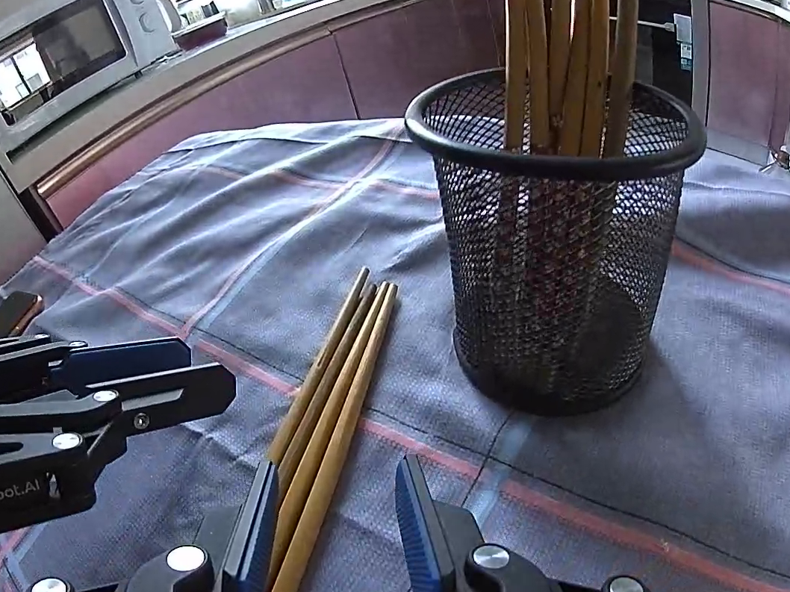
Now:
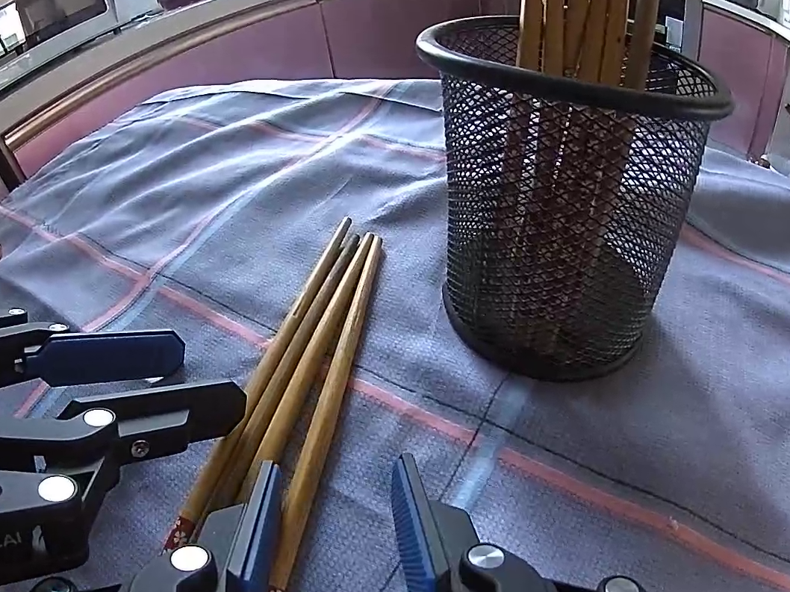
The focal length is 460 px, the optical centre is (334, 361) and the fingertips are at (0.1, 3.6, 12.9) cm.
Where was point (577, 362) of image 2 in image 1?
[575, 398]
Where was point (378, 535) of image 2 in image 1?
[393, 562]
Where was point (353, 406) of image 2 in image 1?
[372, 448]
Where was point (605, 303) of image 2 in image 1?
[596, 344]
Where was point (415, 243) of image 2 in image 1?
[428, 289]
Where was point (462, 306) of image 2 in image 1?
[468, 351]
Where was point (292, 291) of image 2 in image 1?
[316, 342]
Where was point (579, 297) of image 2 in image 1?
[576, 338]
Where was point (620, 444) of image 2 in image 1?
[617, 472]
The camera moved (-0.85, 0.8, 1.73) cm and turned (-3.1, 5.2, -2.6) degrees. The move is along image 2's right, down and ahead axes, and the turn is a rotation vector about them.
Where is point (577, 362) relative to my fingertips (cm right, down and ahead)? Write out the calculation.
In image 1: (575, 398)
Lens distortion: noticeable, but triangulation still works here
With the camera's turn undone = (575, 398) rotated by (3.1, -5.2, 2.6) degrees = (522, 381)
Parallax in x = 522 - 577 = -55 px
Pixels from centre = 522 - 334 = 188 px
Depth = (focal length × move right - pixels from centre × move ahead) / parallax = (460 × (-0.85) - 188 × 1.73) / (-55) = (-391 - 325.24) / (-55) = -716.24 / (-55) = 13.0 cm
Right of the camera ≈ 7.6 cm
Down from the camera ≈ 0.0 cm
Offset = (right, down, depth) - fingertips = (7.6, 0.0, 13.0) - (0.1, 3.6, 12.9) = (7.5, -3.6, 0.1) cm
Between the fingers? no
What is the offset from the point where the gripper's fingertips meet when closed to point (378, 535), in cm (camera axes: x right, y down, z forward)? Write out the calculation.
In image 1: (393, 562)
Lens distortion: small
With the camera's turn undone = (393, 562) rotated by (3.1, -5.2, 2.6) degrees = (342, 533)
Parallax in x = 342 - 378 = -36 px
Pixels from centre = 342 - 334 = 8 px
Depth = (focal length × move right - pixels from centre × move ahead) / parallax = (460 × (-0.85) - 8 × 1.73) / (-36) = (-391 - 13.84) / (-36) = -404.84 / (-36) = 11.2 cm
Right of the camera ≈ 1.1 cm
Down from the camera ≈ 4.5 cm
Offset = (right, down, depth) - fingertips = (1.1, 4.5, 11.2) - (0.1, 3.6, 12.9) = (1.0, 0.9, -1.7) cm
Between the fingers? yes
